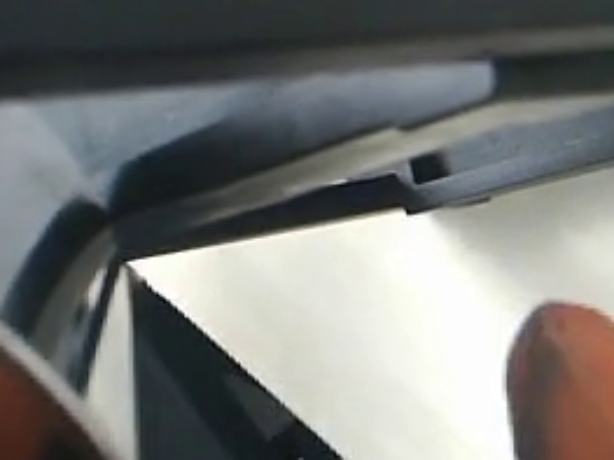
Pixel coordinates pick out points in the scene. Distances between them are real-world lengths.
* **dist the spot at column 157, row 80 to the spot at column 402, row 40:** 2 centimetres
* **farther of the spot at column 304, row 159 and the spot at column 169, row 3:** the spot at column 304, row 159
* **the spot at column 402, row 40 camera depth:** 8 centimetres
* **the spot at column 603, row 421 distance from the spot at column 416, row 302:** 33 centimetres
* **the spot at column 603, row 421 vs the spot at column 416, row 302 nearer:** the spot at column 603, row 421
